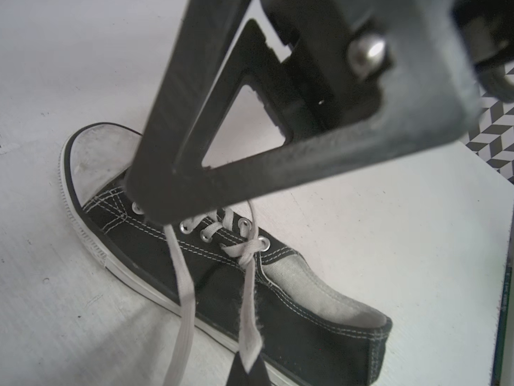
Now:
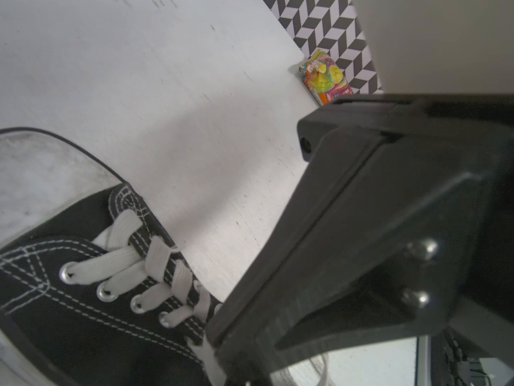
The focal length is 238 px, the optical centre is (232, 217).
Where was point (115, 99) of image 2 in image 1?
hidden
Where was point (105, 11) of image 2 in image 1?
[169, 39]
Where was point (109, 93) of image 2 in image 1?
hidden
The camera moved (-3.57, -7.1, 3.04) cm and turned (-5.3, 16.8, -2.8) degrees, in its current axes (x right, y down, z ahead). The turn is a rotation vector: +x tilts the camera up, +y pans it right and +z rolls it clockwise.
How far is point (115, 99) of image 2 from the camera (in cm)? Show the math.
In image 1: hidden, so can't triangulate
Estimated depth ≈ 19.8 cm
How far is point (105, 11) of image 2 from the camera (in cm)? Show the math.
In image 1: (169, 39)
Lens distortion: small, but non-square pixels can throw off triangulation
Estimated depth ≈ 23.5 cm
